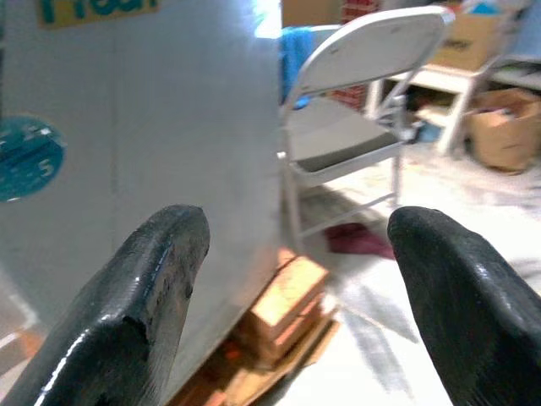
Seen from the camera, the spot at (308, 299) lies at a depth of 79 centimeters.
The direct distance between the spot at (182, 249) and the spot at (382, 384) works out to 87 centimeters.
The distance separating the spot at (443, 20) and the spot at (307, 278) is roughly 65 centimeters.
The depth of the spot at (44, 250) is 31 centimeters.
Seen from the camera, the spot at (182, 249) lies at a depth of 8 centimeters.
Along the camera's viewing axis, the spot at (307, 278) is 80 centimeters out.
